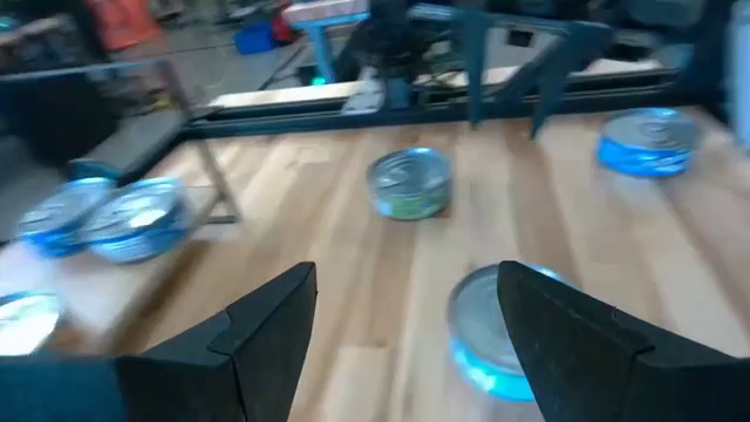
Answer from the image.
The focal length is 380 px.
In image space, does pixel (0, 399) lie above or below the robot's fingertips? Pixel (0, 399) appears below the robot's fingertips in the picture.
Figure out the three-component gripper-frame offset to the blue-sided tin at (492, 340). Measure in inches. 2 inches to the right, 4 inches down and 4 inches forward from the fingertips.
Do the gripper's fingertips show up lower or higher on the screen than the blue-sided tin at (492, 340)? In the image, the gripper's fingertips appear higher than the blue-sided tin at (492, 340).
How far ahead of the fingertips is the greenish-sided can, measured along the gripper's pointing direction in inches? Roughly 10 inches.
